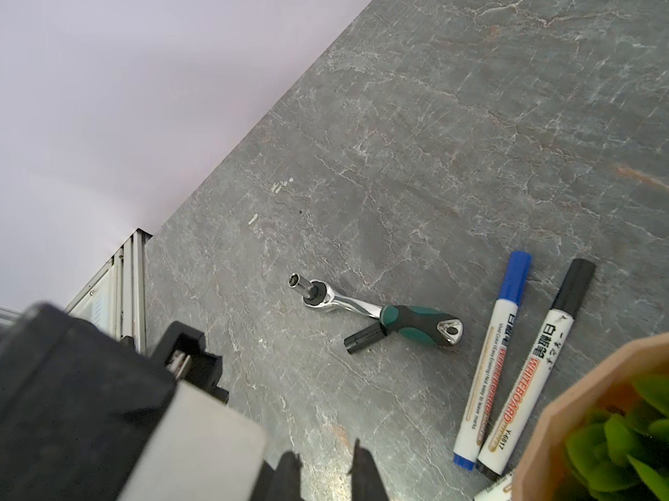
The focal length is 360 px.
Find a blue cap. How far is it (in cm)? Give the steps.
Pixel: (518, 265)
Opposite edges: (509, 300), (522, 251)
Apparent size = sqrt((522 - 509)^2 + (300 - 251)^2) = 51 px
Actual size ≈ 3.4 cm
Distance = focal length * actual size / apparent size = 360 * 3.4 / 51 = 24.0 cm
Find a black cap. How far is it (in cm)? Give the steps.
Pixel: (571, 293)
Opposite edges: (563, 311), (585, 259)
Apparent size = sqrt((585 - 563)^2 + (311 - 259)^2) = 56 px
Actual size ≈ 3.4 cm
Distance = focal length * actual size / apparent size = 360 * 3.4 / 56 = 21.9 cm
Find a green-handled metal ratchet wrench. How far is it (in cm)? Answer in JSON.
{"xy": [423, 324], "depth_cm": 26.0}
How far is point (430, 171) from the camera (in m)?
0.329
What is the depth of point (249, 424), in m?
0.066
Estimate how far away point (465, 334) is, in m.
0.258
